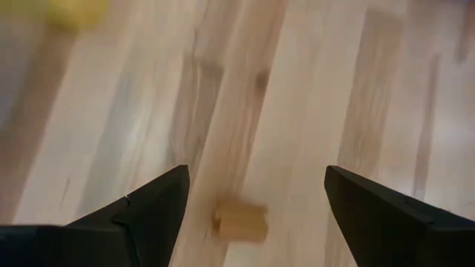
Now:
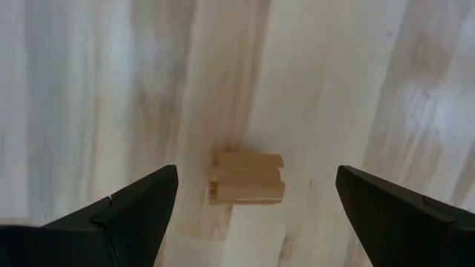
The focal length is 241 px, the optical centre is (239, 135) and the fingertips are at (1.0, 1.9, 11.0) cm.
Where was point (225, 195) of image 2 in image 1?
[225, 232]
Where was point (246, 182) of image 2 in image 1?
[240, 221]
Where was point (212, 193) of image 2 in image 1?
[215, 229]
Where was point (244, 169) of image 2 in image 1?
[240, 212]
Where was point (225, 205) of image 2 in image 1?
[222, 242]
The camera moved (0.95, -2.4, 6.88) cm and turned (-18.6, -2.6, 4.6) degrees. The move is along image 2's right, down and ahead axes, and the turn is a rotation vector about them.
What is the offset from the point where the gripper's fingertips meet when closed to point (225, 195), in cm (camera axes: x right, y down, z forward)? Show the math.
In image 1: (225, 232)
Lens distortion: small
Corrected for the turn = (225, 232) rotated by (18.6, 2.6, -4.6) degrees = (241, 149)
Shift in y = 149 − 195 = -46 px
Pixels from centre = 149 − 135 = 14 px
Depth = (focal length × move down − pixels from centre × move ahead) / shift = (241 × (-2.4) − 14 × 6.88) / (-46) = (-578.4 − 96.32) / (-46) = -674.72 / (-46) = 14.7 cm
Right of the camera = (x − centre x) × depth / focal length = (225 − 239) × 14.7 / 241 = -0.9 cm
Down from the camera = (y − centre y) × depth / focal length = (195 − 135) × 14.7 / 241 = 3.7 cm
From the fingertips = (right, down, depth) − fingertips = (-0.9, 3.7, 14.7) − (1.0, 1.9, 11.0) = (-1.9, 1.8, 3.7) cm
Would the fingertips close on that exact spot? no
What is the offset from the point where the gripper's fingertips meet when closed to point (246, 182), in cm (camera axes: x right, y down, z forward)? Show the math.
In image 1: (240, 221)
Lens distortion: small
Corrected for the turn = (240, 221) rotated by (18.6, 2.6, -4.6) degrees = (254, 139)
Shift in y = 139 − 182 = -43 px
Pixels from centre = 139 − 135 = 4 px
Depth = (focal length × move down − pixels from centre × move ahead) / shift = (241 × (-2.4) − 4 × 6.88) / (-43) = (-578.4 − 27.52) / (-43) = -605.92 / (-43) = 14.1 cm
Right of the camera = (x − centre x) × depth / focal length = (246 − 239) × 14.1 / 241 = 0.4 cm
Down from the camera = (y − centre y) × depth / focal length = (182 − 135) × 14.1 / 241 = 2.7 cm
From the fingertips = (right, down, depth) − fingertips = (0.4, 2.7, 14.1) − (1.0, 1.9, 11.0) = (-0.6, 0.8, 3.1) cm
Would the fingertips close on that exact spot? no
